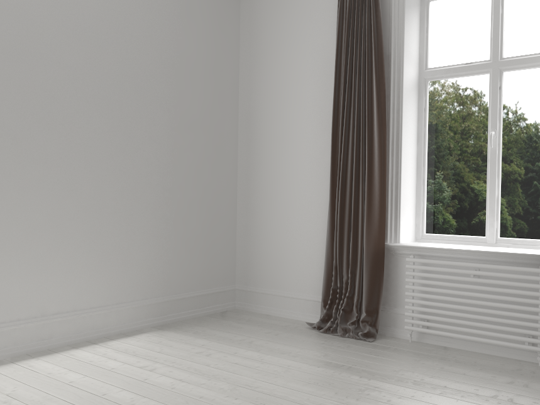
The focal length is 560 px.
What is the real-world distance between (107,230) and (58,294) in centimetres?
55

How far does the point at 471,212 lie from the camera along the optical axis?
13.5 feet

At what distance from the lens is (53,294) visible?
355 cm

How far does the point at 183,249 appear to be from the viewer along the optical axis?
448 cm

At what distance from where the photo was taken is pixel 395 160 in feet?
13.5

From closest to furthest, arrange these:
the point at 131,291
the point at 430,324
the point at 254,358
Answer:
the point at 254,358 < the point at 430,324 < the point at 131,291

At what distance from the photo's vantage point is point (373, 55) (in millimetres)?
4108

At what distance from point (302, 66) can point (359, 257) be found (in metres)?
1.64

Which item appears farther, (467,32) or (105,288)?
(467,32)

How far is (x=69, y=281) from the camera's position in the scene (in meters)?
3.65

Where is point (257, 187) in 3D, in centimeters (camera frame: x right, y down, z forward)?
(-11, -13, 487)

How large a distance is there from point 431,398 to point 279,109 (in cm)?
271

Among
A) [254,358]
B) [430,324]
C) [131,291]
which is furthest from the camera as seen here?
[131,291]

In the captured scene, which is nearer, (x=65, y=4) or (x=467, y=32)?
(x=65, y=4)

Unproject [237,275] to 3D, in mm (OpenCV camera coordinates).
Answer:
(-289, 658, 4996)

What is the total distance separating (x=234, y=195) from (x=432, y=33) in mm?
2093

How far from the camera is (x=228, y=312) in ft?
15.8

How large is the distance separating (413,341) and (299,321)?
3.15 ft

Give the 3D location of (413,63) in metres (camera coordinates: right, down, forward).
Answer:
(1.08, -1.04, 4.25)

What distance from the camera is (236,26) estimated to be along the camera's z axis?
495cm

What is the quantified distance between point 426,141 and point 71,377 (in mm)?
2993

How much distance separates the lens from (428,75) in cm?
429

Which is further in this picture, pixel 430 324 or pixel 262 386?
pixel 430 324
